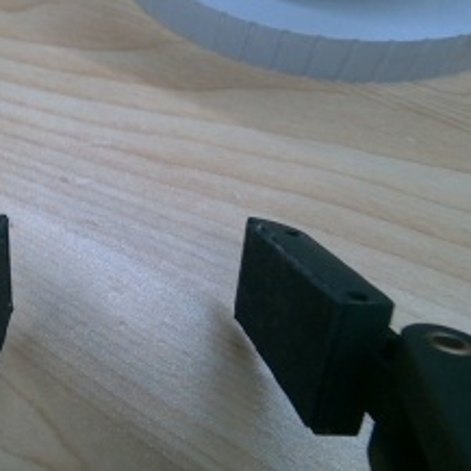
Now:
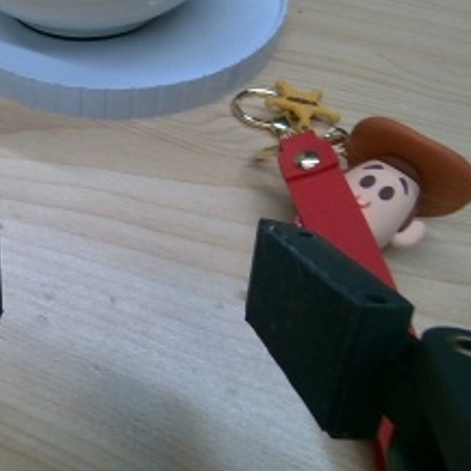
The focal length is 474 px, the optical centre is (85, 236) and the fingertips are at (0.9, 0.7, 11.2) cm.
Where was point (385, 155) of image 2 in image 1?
out of view
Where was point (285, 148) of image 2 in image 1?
out of view
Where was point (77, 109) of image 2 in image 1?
[299, 65]
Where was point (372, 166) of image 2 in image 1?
out of view
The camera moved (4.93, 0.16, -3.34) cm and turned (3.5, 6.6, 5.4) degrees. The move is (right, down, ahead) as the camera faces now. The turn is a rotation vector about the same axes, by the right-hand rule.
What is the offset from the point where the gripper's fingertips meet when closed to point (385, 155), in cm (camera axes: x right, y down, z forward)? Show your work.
In image 1: out of view, so can't triangulate
Depth by eye ≈ 14.8 cm
Right of the camera = (x - centre x) × depth / focal length = (385 - 85) × 14.8 / 474 = 9.4 cm
Down from the camera = (y - centre y) × depth / focal length = (155 - 236) × 14.8 / 474 = -2.5 cm
Offset = (right, down, depth) - fingertips = (9.4, -2.5, 14.8) - (0.9, 0.7, 11.2) = (8.5, -3.2, 3.6) cm
If I closed now, would that point be between the fingertips? no
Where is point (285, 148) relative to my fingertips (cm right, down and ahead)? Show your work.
In image 1: out of view, so can't triangulate
Depth by eye ≈ 15.5 cm
Right of the camera = (x - centre x) × depth / focal length = (285 - 85) × 15.5 / 474 = 6.5 cm
Down from the camera = (y - centre y) × depth / focal length = (148 - 236) × 15.5 / 474 = -2.9 cm
Offset = (right, down, depth) - fingertips = (6.5, -2.9, 15.5) - (0.9, 0.7, 11.2) = (5.6, -3.6, 4.3) cm
If I closed now, would that point be between the fingertips? no
